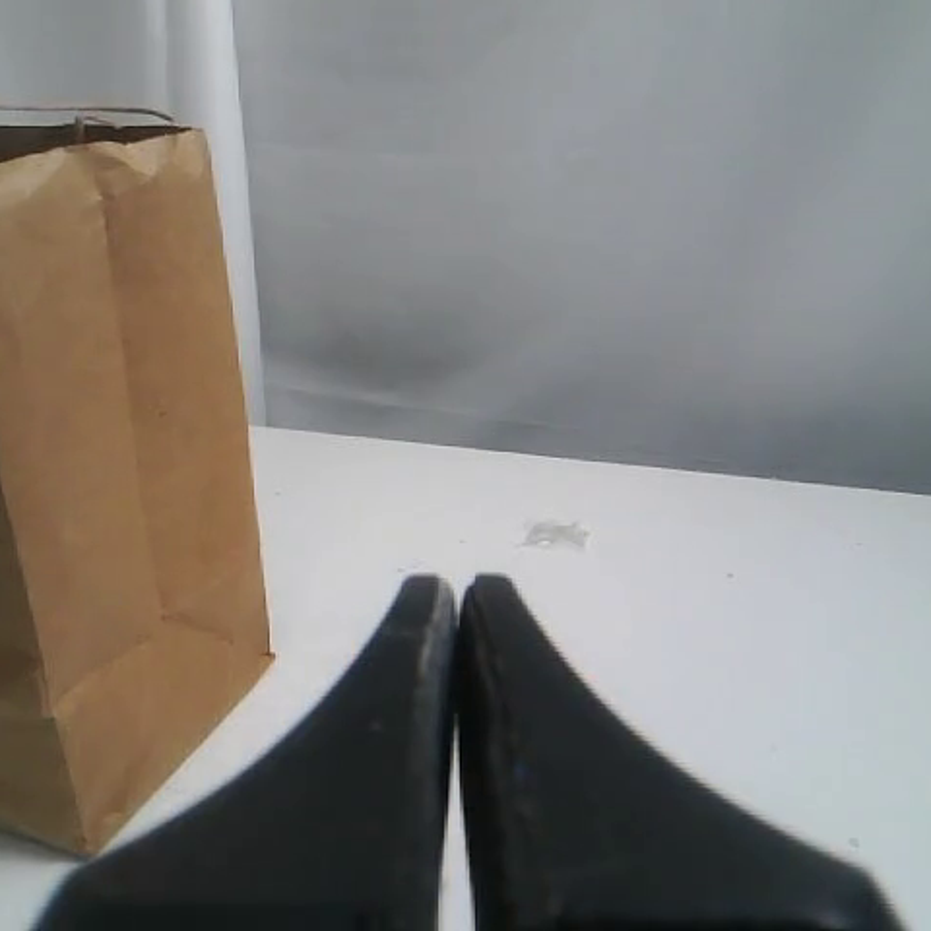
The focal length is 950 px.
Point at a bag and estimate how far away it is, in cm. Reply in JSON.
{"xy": [39, 468], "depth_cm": 34.2}
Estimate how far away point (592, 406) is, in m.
0.852
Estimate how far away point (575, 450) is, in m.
0.875
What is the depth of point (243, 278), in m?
0.879
